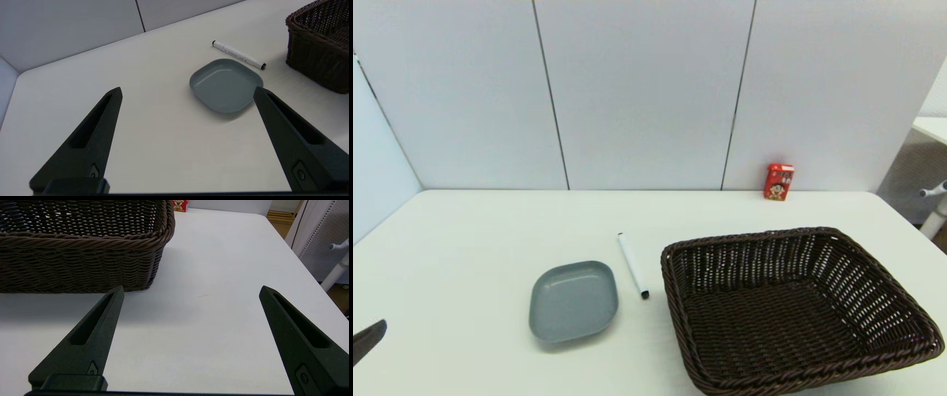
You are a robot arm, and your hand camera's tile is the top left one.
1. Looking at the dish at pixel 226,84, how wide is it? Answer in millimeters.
Roughly 136 millimeters.
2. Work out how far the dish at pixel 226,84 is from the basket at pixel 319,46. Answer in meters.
0.173 meters or so.
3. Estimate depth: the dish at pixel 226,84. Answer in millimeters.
About 386 millimeters from the camera.
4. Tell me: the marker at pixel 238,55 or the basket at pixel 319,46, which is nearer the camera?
Should be the basket.
